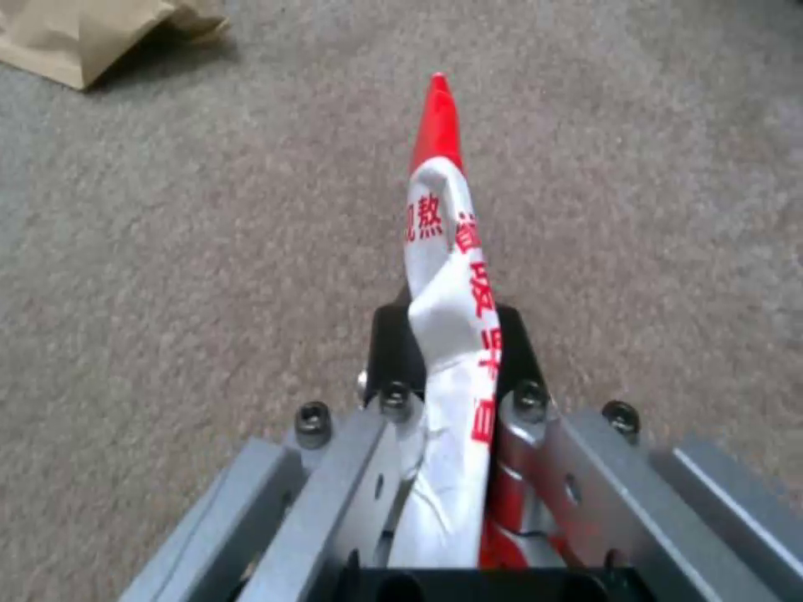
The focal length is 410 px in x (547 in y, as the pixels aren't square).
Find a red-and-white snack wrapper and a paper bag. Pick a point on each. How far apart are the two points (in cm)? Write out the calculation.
Red-and-white snack wrapper: pixel (452, 308), depth ≈ 10.6 cm
Paper bag: pixel (65, 40), depth ≈ 24.2 cm
Gap across the image ≈ 24.8 cm
Depth gap = 24.2 - 10.6 = 13.6 cm
Distance = √(gap across the image² + depth gap²) = √(24.8² + 13.6²) = 28.3 cm
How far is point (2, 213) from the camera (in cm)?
20.7
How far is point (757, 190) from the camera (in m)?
0.192
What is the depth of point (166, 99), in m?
0.238
